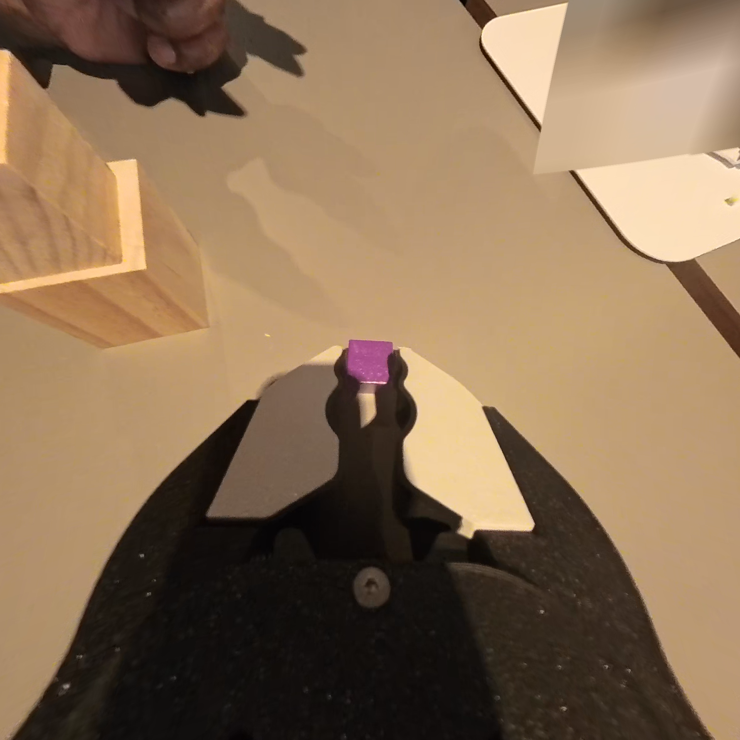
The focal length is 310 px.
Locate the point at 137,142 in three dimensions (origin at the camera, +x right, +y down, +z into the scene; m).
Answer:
(-0.139, -0.136, 0.185)

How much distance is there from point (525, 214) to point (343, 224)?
11.2 cm

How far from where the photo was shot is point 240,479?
6.9cm

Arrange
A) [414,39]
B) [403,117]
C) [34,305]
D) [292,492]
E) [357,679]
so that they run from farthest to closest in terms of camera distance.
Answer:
[414,39]
[403,117]
[34,305]
[292,492]
[357,679]

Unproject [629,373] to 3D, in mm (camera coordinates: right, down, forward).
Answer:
(138, 2, 165)

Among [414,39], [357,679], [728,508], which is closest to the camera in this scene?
[357,679]

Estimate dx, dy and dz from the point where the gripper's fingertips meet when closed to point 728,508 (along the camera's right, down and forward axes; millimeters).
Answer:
(172, 77, 5)

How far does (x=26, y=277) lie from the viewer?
0.341 feet

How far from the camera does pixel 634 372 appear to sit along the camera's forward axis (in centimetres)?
16.6

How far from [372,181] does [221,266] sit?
0.103 metres

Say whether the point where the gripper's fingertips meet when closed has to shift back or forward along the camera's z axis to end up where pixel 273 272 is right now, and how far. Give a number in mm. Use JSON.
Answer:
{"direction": "forward", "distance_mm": 24}

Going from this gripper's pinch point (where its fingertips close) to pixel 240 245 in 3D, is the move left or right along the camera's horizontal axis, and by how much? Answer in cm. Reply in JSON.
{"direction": "left", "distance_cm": 7.1}

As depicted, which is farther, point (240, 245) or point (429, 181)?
point (429, 181)

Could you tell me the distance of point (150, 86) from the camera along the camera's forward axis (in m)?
0.198

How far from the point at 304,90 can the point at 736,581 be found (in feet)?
1.167

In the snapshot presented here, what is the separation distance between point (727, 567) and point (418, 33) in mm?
372

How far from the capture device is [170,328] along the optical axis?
0.148m

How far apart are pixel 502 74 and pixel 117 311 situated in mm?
287

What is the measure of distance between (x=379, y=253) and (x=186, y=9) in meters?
0.156

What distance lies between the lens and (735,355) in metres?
0.172

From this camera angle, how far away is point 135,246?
111 millimetres

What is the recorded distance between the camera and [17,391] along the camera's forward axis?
141mm

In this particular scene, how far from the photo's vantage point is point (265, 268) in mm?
168

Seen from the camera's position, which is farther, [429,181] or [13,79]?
[429,181]

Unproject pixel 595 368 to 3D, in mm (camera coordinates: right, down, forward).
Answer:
(120, -1, 165)

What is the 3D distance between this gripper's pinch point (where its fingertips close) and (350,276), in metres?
0.050
